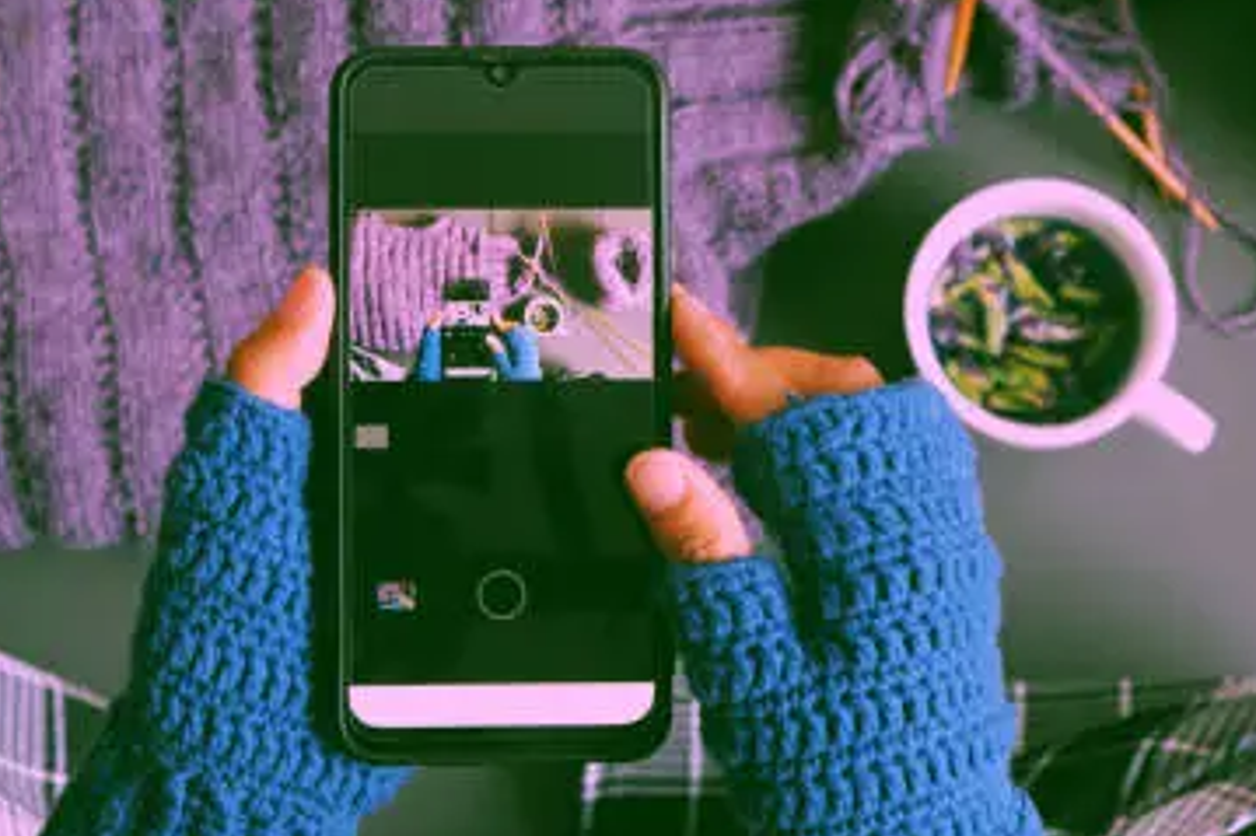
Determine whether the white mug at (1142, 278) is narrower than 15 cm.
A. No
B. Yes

B.

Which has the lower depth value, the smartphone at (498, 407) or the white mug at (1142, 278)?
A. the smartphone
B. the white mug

A.

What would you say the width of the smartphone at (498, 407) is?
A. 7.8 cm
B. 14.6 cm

A.

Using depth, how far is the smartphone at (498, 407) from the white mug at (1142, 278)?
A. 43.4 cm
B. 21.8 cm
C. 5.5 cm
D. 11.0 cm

B.

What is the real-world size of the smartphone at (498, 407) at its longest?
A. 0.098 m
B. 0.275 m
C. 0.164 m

C.

